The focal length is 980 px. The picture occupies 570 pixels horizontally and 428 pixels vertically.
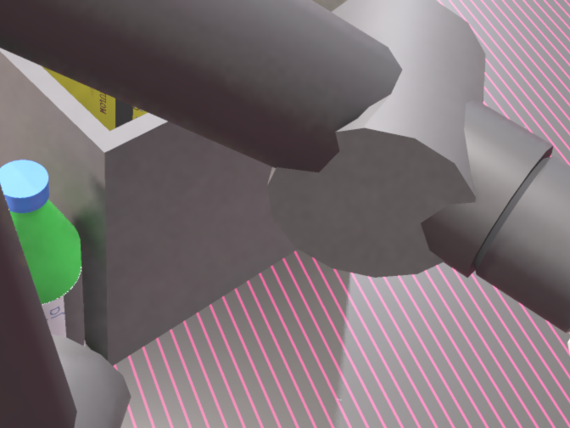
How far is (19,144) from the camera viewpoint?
646mm

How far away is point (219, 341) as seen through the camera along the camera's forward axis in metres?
0.742

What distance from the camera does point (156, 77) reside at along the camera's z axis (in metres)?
0.356

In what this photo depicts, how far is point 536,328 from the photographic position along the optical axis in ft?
2.588

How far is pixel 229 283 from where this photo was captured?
0.764m

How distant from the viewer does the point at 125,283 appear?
2.154ft

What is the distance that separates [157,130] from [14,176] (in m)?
0.086

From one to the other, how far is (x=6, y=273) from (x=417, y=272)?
185 mm

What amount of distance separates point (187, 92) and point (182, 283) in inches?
14.20

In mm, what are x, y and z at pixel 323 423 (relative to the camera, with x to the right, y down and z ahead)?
(28, 150, 706)

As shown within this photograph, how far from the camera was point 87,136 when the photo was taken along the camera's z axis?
560 mm

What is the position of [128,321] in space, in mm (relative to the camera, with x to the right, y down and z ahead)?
(-110, 76, 691)

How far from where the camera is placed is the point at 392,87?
421 millimetres

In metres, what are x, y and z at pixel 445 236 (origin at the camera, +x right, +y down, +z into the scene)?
(0.070, 0.010, 0.432)

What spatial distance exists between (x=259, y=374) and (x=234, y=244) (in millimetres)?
98

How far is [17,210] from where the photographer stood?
560 mm

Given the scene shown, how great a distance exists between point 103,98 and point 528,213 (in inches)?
17.10
